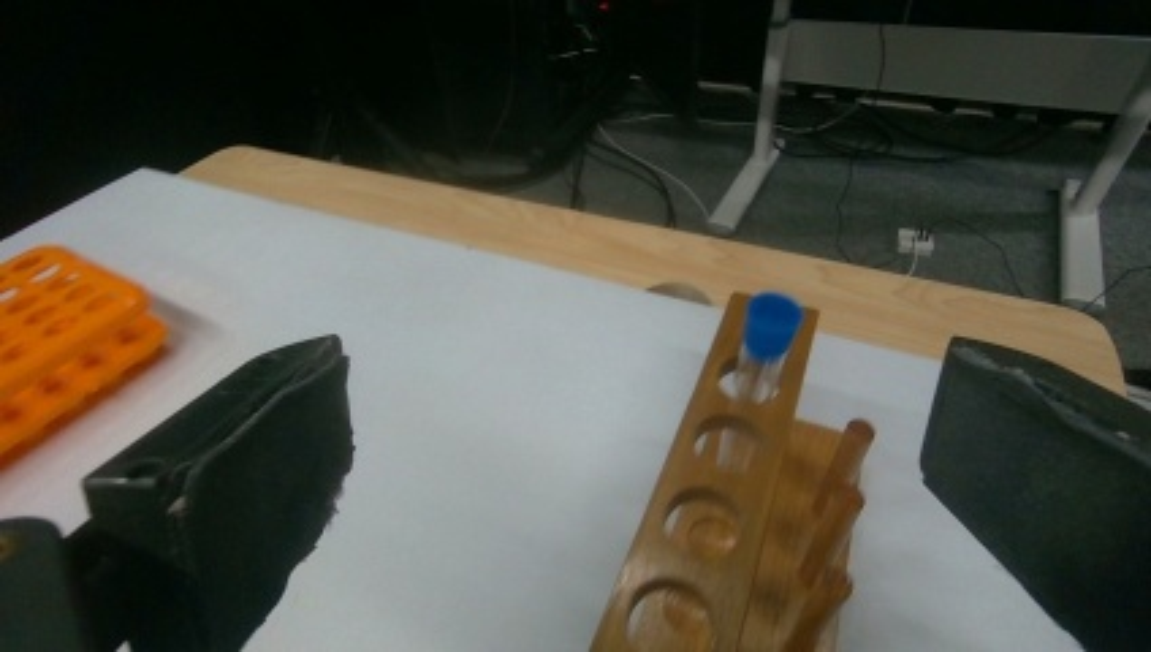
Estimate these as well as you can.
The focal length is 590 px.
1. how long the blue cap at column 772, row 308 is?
0.8 in
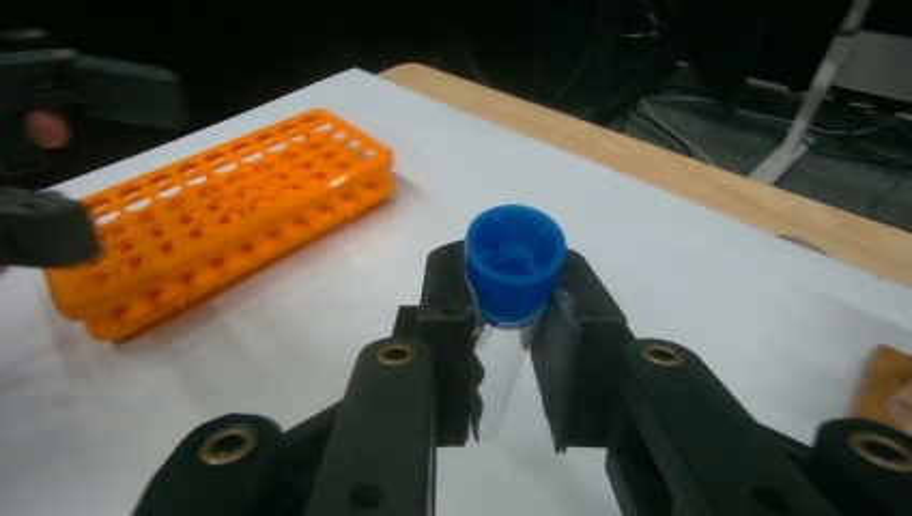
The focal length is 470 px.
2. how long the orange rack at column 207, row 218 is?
9.4 in
